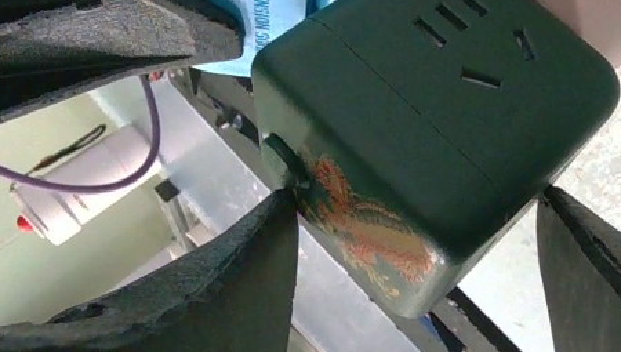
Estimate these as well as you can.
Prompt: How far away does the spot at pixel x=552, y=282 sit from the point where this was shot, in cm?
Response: I'd say 12.1 cm.

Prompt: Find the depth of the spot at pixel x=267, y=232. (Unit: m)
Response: Maybe 0.116 m.

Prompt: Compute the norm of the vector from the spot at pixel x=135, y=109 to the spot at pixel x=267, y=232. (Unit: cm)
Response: About 69.9 cm, straight-line.

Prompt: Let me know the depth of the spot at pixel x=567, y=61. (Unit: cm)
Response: The depth is 11.9 cm.

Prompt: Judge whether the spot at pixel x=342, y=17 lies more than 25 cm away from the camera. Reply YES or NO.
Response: NO

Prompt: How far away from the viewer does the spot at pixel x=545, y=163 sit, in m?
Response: Somewhere near 0.112 m.

